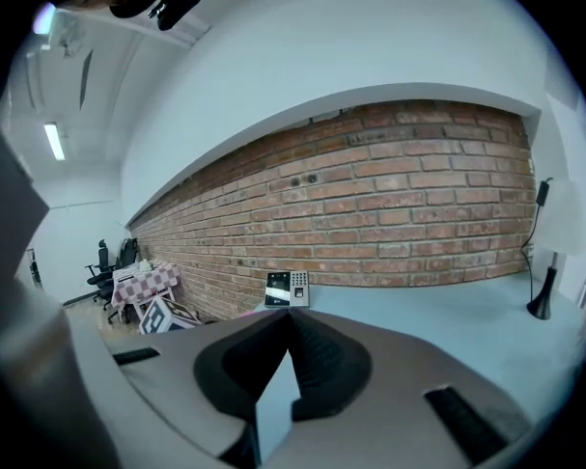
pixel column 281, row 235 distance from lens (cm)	63.5
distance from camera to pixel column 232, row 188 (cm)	70.4
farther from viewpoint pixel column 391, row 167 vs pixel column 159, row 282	pixel column 159, row 282
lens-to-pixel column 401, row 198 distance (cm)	41.7
